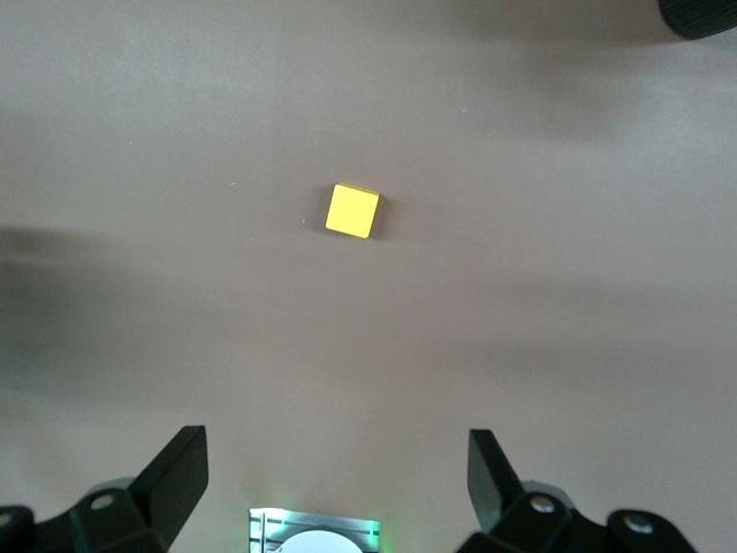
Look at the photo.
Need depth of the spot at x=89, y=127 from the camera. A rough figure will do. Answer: 53 cm.
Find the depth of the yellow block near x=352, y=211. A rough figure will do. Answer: 50 cm.
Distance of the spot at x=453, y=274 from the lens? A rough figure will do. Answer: 56 cm.
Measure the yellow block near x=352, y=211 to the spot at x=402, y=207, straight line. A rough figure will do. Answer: 7 cm.
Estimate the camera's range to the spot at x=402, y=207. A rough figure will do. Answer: 54 cm.
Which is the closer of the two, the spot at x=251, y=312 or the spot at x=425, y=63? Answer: The spot at x=425, y=63.
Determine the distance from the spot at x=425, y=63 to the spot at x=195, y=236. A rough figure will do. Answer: 34 cm.
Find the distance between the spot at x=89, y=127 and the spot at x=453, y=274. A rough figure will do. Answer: 48 cm.
